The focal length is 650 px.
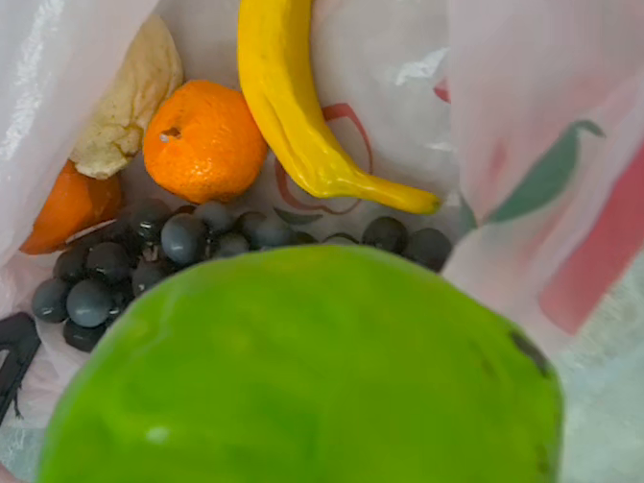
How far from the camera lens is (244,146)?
10.71 inches

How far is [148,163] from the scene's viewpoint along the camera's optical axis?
0.927 ft

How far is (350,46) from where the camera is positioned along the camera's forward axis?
10.83 inches

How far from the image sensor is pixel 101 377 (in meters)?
0.07

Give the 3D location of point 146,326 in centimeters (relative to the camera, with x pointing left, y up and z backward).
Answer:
(2.1, -0.9, -7.7)

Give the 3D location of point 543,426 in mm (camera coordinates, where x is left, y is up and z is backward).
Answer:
(-26, -20, -80)

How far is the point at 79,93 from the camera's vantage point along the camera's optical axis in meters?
0.22

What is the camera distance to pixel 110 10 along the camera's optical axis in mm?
205

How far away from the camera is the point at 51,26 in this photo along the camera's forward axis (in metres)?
0.19

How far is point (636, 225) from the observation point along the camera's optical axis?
12.7cm

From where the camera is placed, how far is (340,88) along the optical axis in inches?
10.97

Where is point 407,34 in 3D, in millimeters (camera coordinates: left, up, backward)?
(-34, 80, -263)
